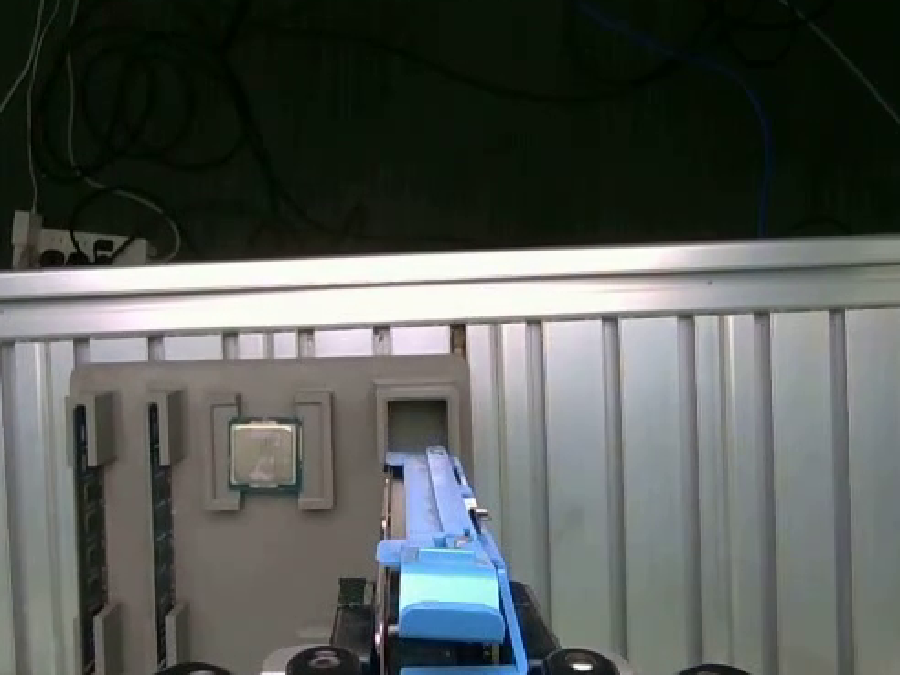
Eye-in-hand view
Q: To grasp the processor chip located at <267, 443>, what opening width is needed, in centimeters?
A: Something like 3.4 cm.
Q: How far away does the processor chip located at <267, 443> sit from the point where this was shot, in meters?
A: The processor chip located at <267, 443> sits about 0.362 m away.
